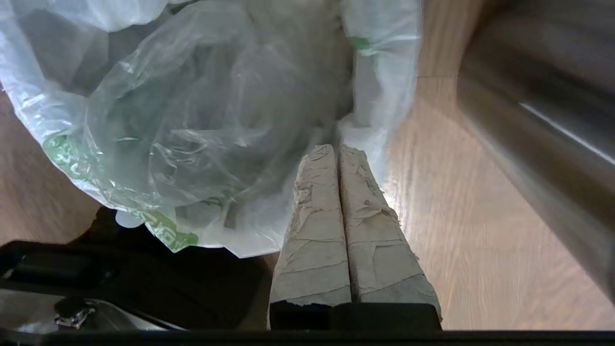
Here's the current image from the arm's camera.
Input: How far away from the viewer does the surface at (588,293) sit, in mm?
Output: 549 mm
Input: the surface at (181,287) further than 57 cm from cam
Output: no
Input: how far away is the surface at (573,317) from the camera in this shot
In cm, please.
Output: 57.9 cm
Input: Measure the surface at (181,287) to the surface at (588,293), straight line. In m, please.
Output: 0.692 m
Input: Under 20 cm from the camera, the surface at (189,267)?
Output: no
